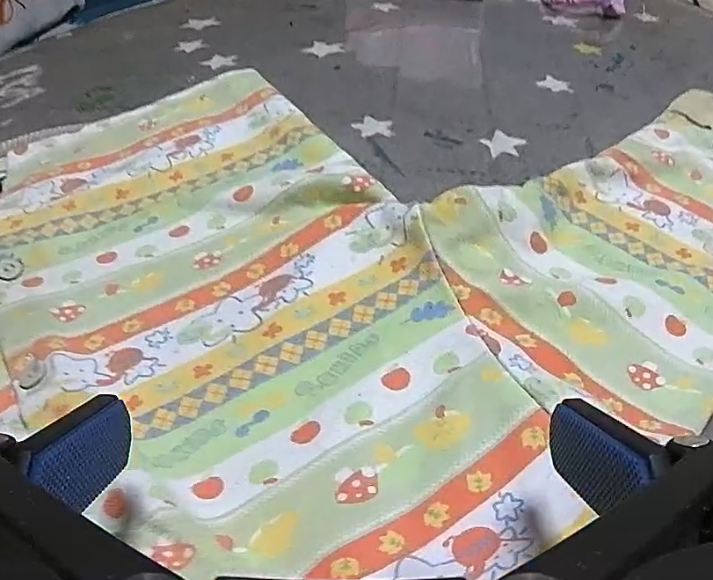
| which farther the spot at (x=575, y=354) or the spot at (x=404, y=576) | the spot at (x=575, y=354) |
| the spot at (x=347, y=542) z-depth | 6.6 in |
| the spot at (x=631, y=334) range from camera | 8.6 in |
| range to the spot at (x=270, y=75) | 15.5 in |
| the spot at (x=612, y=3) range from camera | 18.2 in |
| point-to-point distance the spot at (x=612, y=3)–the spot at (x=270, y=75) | 11.3 in |
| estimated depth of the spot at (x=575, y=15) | 18.6 in |
